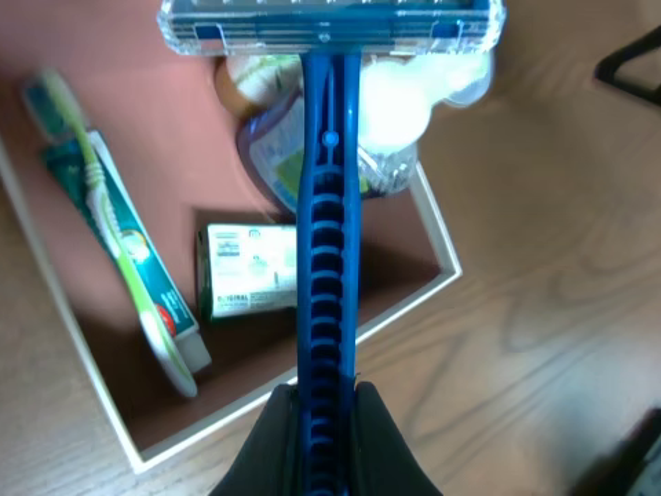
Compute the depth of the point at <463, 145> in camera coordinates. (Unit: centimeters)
approximately 42.6 centimeters
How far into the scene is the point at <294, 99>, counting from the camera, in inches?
approximately 9.3 inches
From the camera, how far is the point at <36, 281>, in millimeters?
approximately 227 millimeters
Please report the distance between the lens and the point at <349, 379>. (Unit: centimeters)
approximately 8.1 centimeters
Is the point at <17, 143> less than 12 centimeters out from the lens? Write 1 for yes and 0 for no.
0
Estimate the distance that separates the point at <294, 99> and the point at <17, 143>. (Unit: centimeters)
approximately 15.1 centimeters
